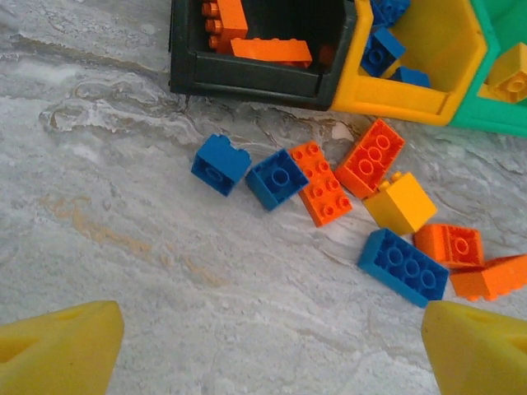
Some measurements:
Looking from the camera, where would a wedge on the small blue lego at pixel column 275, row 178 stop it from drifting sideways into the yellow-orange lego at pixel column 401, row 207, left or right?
Right
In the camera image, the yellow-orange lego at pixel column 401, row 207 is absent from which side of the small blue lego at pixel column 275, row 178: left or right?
Left
